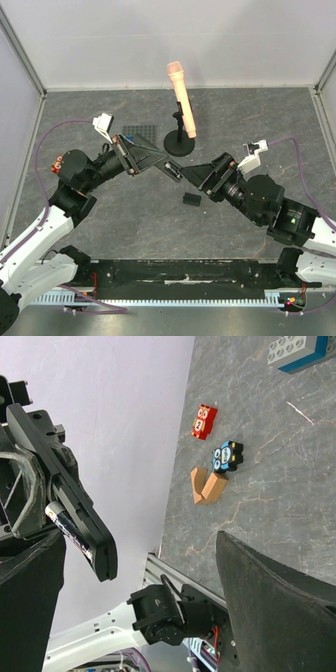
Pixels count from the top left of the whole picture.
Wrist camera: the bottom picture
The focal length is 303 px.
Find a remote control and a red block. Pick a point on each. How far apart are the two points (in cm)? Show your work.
Remote control: pixel (100, 549), depth ≈ 14.1 cm
Red block: pixel (204, 420), depth ≈ 63.8 cm
Gap across the image ≈ 24.9 cm
Depth gap = 63.8 − 14.1 = 49.7 cm
Straight-line distance = √(gap across the image² + depth gap²) = √(24.9² + 49.7²) = 55.6 cm
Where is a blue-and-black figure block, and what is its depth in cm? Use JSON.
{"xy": [226, 455], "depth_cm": 54.9}
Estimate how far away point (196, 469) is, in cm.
63.3
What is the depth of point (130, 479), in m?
0.788
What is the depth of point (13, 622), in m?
0.089
